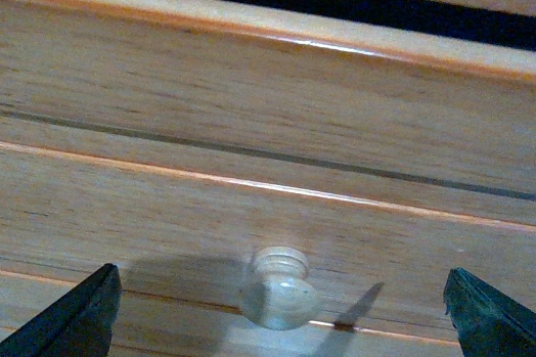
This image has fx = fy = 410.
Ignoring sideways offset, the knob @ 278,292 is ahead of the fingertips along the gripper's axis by 0.007 m.
